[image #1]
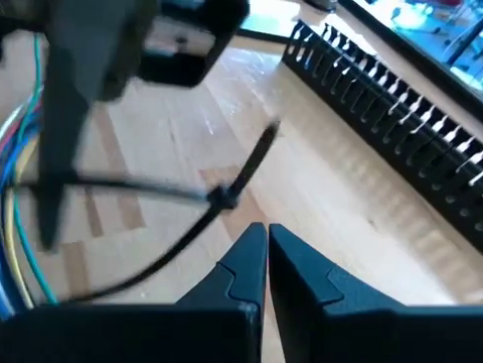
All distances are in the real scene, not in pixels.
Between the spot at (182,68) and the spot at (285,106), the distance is 17.1 cm.
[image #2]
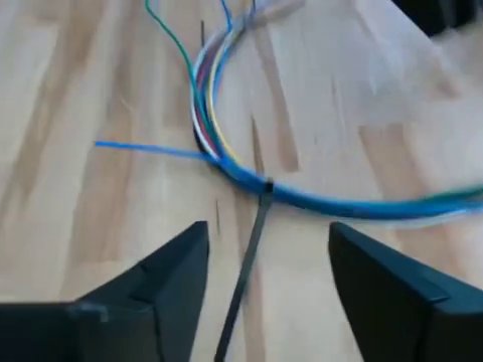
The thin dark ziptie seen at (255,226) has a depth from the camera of 18.3 cm.
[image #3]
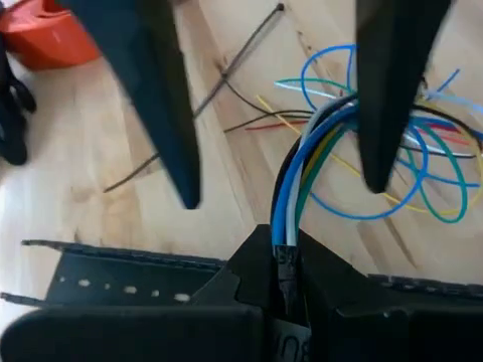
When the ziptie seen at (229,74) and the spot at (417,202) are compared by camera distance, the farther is the ziptie seen at (229,74).
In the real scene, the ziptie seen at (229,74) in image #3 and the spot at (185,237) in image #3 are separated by 18.4 cm, point to point.
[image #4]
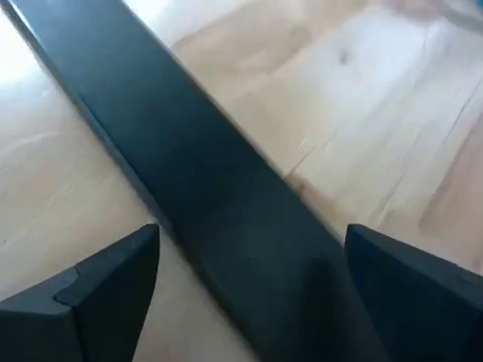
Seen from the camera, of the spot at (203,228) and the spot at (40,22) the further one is the spot at (40,22).
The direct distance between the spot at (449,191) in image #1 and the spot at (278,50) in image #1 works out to 23.6 cm.
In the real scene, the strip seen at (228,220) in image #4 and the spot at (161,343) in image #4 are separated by 4.7 cm, point to point.
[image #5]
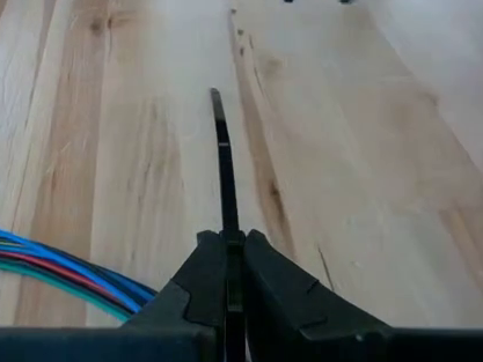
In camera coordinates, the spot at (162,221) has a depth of 16.5 cm.
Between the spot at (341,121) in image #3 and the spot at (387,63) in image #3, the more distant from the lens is the spot at (341,121) in image #3.
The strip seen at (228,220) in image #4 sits 12.3 cm from the camera.
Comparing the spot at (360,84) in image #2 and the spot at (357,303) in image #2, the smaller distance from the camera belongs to the spot at (357,303) in image #2.
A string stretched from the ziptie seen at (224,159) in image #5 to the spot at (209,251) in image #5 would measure 9.7 cm.
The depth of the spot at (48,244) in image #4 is 10.5 cm.
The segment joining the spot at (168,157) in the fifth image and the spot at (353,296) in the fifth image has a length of 10.4 cm.
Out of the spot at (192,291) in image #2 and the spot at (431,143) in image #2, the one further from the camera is the spot at (431,143) in image #2.
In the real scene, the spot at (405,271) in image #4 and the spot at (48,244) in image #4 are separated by 10.7 cm, point to point.
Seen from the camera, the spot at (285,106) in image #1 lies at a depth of 30.7 cm.
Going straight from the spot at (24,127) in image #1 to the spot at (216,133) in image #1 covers 12.6 cm.
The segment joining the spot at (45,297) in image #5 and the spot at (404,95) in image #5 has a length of 20.2 cm.
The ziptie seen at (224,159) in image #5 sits 18.3 cm from the camera.
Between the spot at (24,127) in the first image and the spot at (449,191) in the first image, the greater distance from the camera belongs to the spot at (449,191) in the first image.
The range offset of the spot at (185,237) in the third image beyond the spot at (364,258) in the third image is 4.9 cm.
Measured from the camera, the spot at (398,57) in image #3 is 7.0 cm away.
